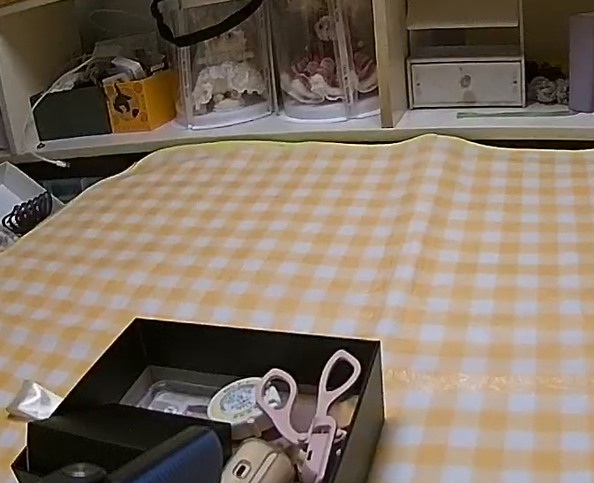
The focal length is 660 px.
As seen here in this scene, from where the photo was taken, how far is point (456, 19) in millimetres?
873

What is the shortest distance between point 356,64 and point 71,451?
71.8 cm

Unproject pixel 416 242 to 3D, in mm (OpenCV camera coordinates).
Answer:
(119, 1, 653)

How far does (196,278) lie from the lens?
25.97 inches

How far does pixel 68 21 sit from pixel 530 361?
1.106m

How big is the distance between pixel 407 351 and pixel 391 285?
9.2 centimetres

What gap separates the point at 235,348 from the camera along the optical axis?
48.2cm

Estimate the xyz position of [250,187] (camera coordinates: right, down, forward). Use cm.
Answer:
(-5.9, -6.7, 81.9)

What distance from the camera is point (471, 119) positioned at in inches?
34.40

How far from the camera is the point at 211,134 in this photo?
0.990m

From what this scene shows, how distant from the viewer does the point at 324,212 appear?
74.0 centimetres

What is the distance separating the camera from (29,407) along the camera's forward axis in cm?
50.6

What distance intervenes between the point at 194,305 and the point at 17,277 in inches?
9.40

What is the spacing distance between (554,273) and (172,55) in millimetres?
718

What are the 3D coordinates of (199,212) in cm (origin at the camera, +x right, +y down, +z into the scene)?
(-11.9, -3.5, 78.6)

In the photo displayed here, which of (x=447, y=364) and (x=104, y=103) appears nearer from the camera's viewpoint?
(x=447, y=364)

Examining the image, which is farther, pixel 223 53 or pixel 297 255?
pixel 223 53

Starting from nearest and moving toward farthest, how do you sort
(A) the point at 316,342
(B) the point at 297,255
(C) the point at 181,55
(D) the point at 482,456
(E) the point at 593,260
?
1. (D) the point at 482,456
2. (A) the point at 316,342
3. (E) the point at 593,260
4. (B) the point at 297,255
5. (C) the point at 181,55

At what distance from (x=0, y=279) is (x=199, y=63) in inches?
19.01

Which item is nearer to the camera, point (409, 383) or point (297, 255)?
point (409, 383)

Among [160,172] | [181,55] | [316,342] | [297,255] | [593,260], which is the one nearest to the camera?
[316,342]

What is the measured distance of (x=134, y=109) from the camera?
1069 millimetres

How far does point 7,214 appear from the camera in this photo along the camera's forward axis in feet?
3.490
